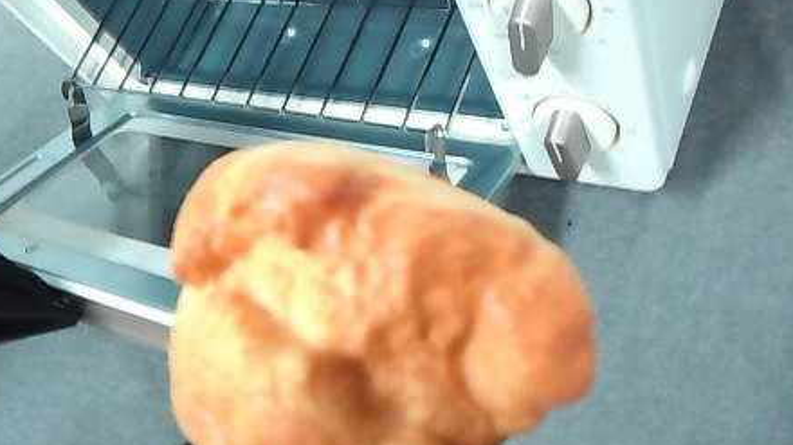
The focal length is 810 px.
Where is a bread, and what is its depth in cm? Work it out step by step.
Location: (375, 326)
Edge pixels: (177, 221), (505, 437)
Span in pixels = sqrt((505 - 177)^2 + (437 - 221)^2) = 393 px
Physical span ≈ 4.4 cm
Depth = focal length * physical span / span in pixels = 810 * 4.4 / 393 = 9.1 cm
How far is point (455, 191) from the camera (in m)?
0.096
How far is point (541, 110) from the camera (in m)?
0.344
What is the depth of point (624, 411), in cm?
36.1
